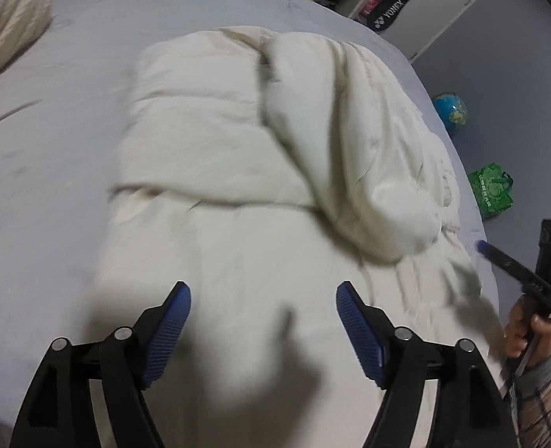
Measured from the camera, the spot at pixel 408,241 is 0.186 meters away.
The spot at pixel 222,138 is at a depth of 0.184 meters.
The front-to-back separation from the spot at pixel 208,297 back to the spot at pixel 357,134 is 0.030 meters.
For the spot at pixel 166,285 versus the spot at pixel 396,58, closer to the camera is the spot at pixel 166,285.
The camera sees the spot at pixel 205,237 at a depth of 0.158 meters.
